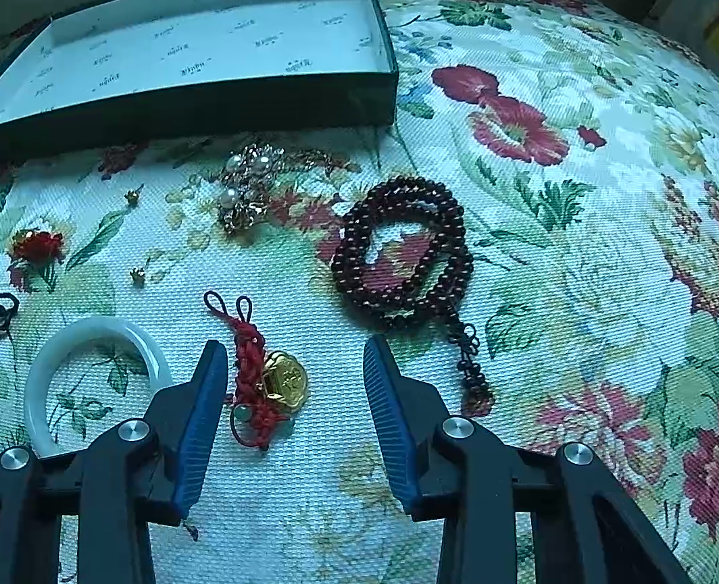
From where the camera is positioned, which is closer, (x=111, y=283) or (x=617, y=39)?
(x=111, y=283)

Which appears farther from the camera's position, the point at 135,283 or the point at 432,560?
the point at 135,283

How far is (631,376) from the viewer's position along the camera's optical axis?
15.0 centimetres

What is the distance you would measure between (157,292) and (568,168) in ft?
0.727

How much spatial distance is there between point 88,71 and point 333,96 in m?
0.234

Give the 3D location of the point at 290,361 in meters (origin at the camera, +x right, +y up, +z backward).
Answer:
(-0.024, -0.025, -0.143)

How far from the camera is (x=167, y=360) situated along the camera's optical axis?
14.9 cm

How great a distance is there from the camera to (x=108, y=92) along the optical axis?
236 mm

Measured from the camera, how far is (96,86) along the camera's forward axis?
0.240 meters

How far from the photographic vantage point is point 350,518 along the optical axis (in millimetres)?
125

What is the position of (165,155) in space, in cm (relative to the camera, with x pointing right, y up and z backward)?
(-10.7, 7.5, -20.4)

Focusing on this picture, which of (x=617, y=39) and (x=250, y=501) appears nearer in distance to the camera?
(x=250, y=501)

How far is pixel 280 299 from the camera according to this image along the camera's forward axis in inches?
6.45

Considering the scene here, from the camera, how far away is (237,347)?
146 millimetres

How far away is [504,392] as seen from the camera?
148 millimetres

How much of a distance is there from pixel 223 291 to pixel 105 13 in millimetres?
355

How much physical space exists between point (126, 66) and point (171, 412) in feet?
0.988

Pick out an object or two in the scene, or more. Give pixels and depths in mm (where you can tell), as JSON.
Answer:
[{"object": "red knotted charm", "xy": [253, 377], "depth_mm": 138}, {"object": "white bangle", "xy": [48, 370]}, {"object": "floral-patterned bedspread", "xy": [596, 269], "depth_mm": 174}, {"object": "dark-green shallow cardboard box", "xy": [184, 114], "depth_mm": 196}]
